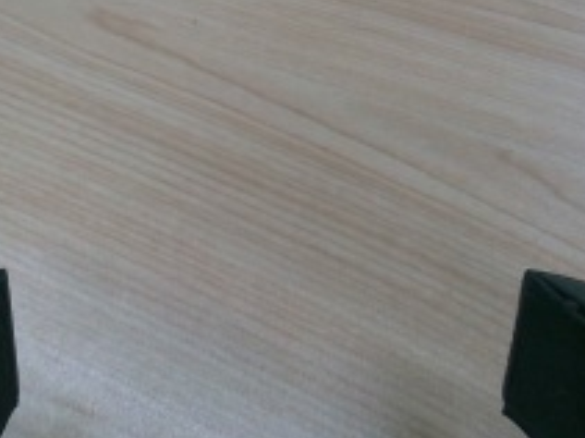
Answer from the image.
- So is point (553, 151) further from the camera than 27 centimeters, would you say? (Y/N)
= N
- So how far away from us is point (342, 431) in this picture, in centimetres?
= 11.8
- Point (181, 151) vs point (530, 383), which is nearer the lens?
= point (530, 383)
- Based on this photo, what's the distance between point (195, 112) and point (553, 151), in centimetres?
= 9.1
